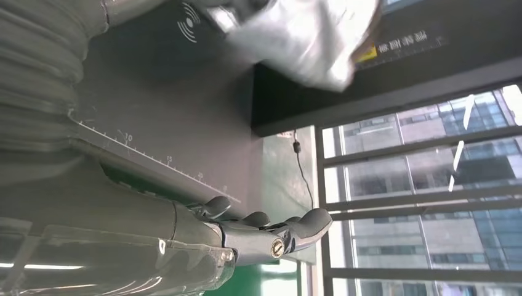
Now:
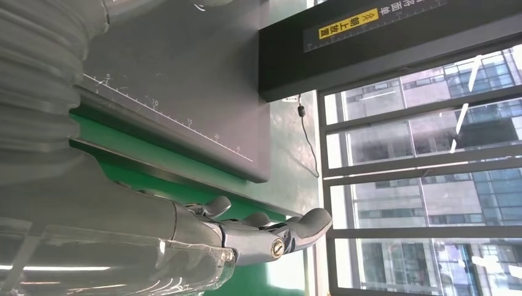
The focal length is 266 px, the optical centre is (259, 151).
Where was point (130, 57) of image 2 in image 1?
[102, 87]
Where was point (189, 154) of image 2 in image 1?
[168, 195]
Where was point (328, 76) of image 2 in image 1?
[324, 113]
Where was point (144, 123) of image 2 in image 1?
[113, 161]
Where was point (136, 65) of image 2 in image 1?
[110, 96]
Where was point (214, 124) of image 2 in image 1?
[198, 162]
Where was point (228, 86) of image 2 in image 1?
[217, 120]
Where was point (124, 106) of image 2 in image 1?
[89, 142]
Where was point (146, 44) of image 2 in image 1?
[124, 73]
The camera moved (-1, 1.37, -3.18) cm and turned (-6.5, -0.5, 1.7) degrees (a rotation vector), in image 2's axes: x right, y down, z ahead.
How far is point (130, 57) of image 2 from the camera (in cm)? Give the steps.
Same point in image 1: (102, 87)
Lens distortion: small
Corrected for the turn = (102, 87) rotated by (6.5, 0.5, -1.7) degrees = (98, 59)
Shift in x = 98 - 130 = -32 px
Pixels from centre = 98 - 259 = -161 px
Depth = (focal length · move right - pixels from centre · move ahead) / shift = (266 · (-1) - (-161) · (-3.18)) / (-32) = (-266 - 511.98) / (-32) = -777.98 / (-32) = 24.3 cm
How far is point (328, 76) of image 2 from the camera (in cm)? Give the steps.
Same point in image 1: (324, 113)
Lens distortion: small
Corrected for the turn = (324, 113) rotated by (6.5, 0.5, -1.7) degrees = (326, 79)
Shift in y = 79 - 76 = 3 px, too small to triangulate
Estimated depth ≈ 40.7 cm
